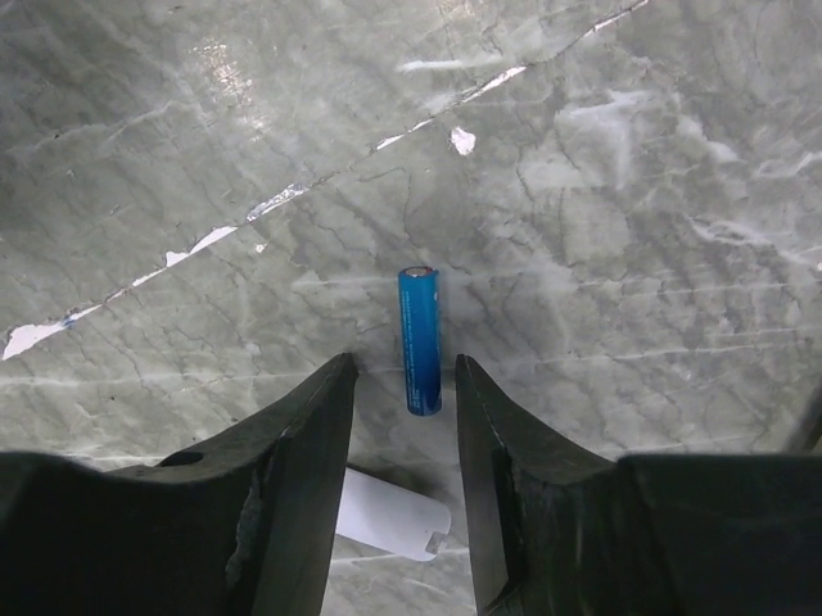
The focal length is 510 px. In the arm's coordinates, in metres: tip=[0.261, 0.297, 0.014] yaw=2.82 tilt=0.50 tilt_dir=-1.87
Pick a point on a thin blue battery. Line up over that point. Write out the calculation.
Thin blue battery: at (418, 281)
Spot straight below the gripper: (402, 367)
Error right in the image ≈ 0.004 m
Error up in the image ≈ 0.028 m
Image right, in the arm's axes = (cos(yaw), sin(yaw)) = (cos(2.82), sin(2.82)) = (-0.949, 0.316)
Image up, in the arm's axes = (-sin(yaw), cos(yaw)) = (-0.316, -0.949)
Move = error right × image right + error up × image up = 0.004 × (-0.949, 0.316) + 0.028 × (-0.316, -0.949) = (-0.013, -0.025) m
Goal = tip + move = (0.261, 0.297) + (-0.013, -0.025) = (0.248, 0.272) m
Distance to move = √((-0.013)² + (-0.025)²) = 0.028 m
Lined up to begin with (within 0.02 m)? 0.028 ≥ 0.02, so no
